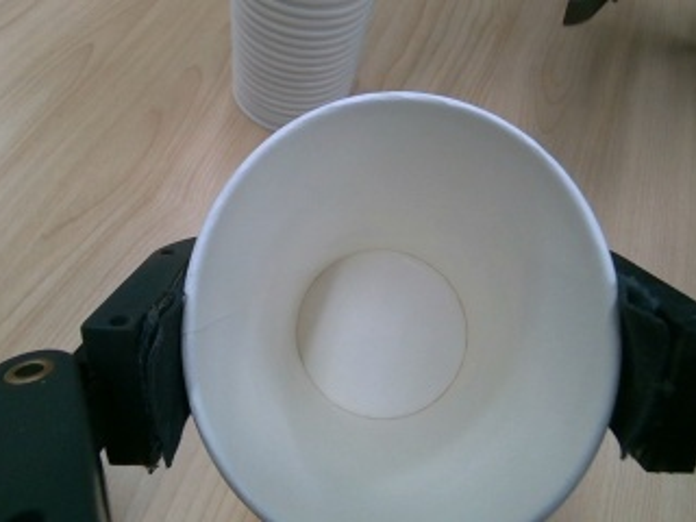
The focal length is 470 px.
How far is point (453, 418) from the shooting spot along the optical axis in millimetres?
99

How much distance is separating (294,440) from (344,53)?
0.692ft

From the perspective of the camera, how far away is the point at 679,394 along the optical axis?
7.0 centimetres

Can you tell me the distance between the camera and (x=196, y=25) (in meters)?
0.310

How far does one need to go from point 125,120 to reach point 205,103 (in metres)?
0.047

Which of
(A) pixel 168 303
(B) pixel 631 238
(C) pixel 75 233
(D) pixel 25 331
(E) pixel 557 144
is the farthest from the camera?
(E) pixel 557 144

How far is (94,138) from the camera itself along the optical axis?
0.257 metres

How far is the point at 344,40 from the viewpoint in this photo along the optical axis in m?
0.236

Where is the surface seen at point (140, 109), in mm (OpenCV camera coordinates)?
(-122, -89, 272)

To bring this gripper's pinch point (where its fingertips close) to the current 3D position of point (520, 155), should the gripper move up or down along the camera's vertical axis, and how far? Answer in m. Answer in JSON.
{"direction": "up", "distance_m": 0.020}

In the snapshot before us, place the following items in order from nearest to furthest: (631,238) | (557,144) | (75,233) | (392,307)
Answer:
(392,307), (75,233), (631,238), (557,144)

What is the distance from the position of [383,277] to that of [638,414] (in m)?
0.064

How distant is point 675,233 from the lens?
0.311 meters

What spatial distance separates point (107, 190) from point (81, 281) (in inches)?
2.09

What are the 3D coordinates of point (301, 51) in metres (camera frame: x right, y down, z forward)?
(-0.023, -0.103, 0.232)

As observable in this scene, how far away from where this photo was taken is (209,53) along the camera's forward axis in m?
0.301

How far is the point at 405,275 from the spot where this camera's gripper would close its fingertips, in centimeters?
1.4

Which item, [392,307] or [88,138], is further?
[88,138]

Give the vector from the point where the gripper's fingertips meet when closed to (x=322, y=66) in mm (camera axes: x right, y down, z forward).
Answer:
(-19, -103, 132)

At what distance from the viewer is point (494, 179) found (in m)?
0.090

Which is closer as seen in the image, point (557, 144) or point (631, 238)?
point (631, 238)

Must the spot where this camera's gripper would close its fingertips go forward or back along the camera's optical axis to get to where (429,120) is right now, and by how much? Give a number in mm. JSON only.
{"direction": "back", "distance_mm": 25}

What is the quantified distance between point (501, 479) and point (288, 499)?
1.40 inches

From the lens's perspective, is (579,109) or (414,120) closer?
(414,120)

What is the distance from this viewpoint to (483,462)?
84mm

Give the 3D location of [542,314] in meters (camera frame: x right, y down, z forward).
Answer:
(0.037, 0.010, 0.091)
